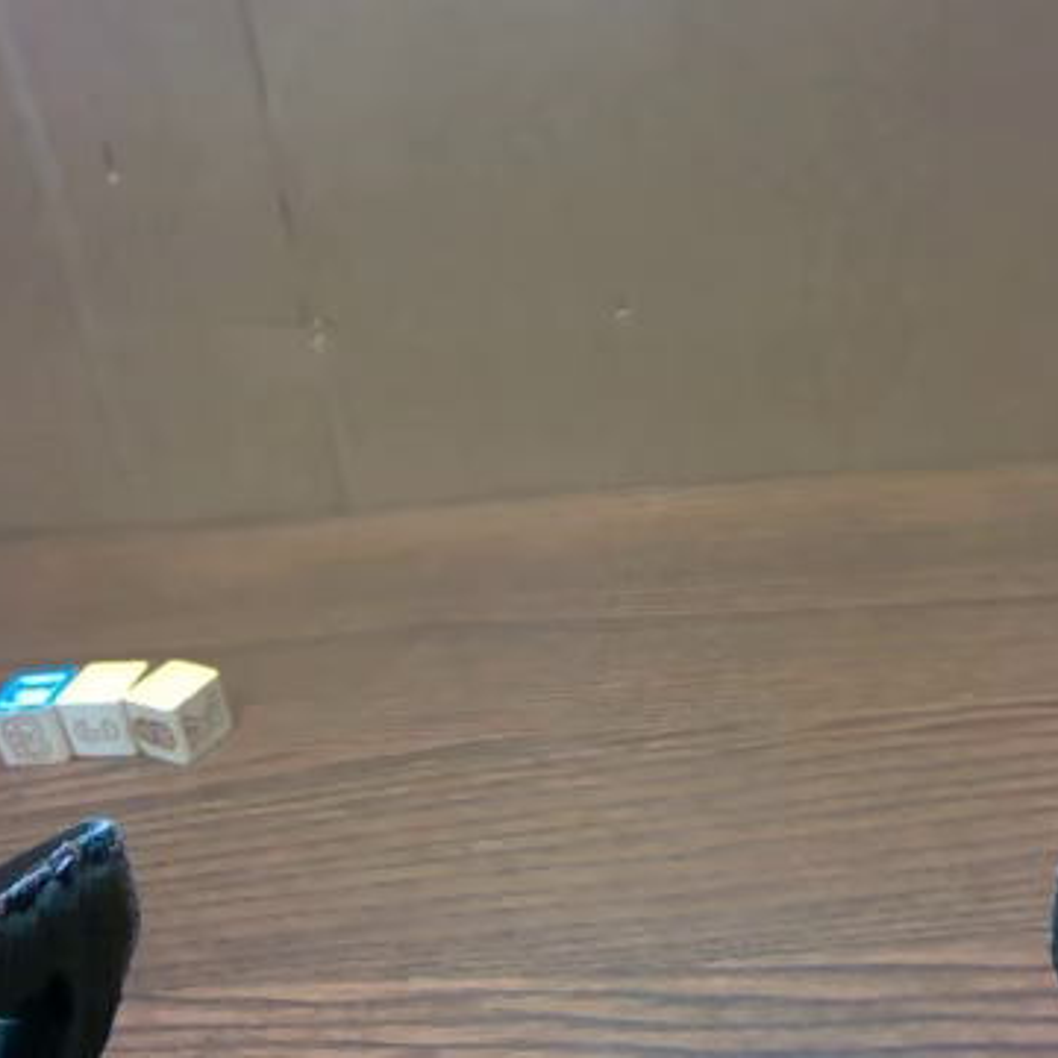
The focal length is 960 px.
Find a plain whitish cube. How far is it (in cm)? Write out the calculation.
Pixel: (174, 700)
Opposite edges: (132, 728), (224, 697)
Apparent size = sqrt((224 - 132)**2 + (728 - 697)**2) = 97 px
Physical size ~ 4.0 cm
Depth = focal length * physical size / apparent size = 960 * 4.0 / 97 = 39.6 cm
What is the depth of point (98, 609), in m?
0.55
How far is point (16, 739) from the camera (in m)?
0.42
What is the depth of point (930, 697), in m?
0.41
